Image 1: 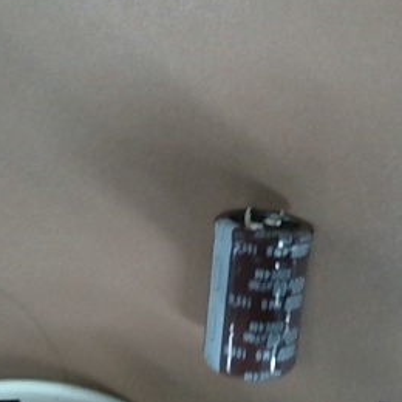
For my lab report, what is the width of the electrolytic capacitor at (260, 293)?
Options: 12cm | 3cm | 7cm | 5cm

3cm

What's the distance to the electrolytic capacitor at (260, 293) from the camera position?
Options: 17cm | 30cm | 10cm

17cm

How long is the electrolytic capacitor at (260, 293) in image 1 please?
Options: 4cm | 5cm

5cm

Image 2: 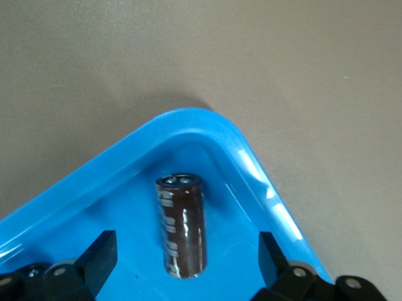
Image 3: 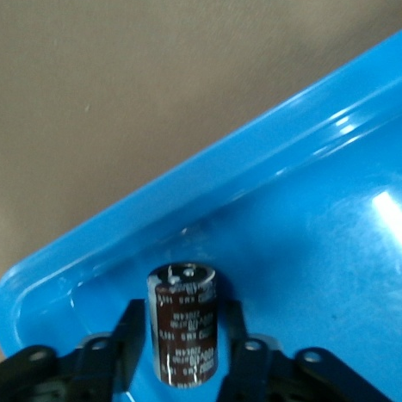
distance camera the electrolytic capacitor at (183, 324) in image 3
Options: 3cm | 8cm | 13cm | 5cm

13cm

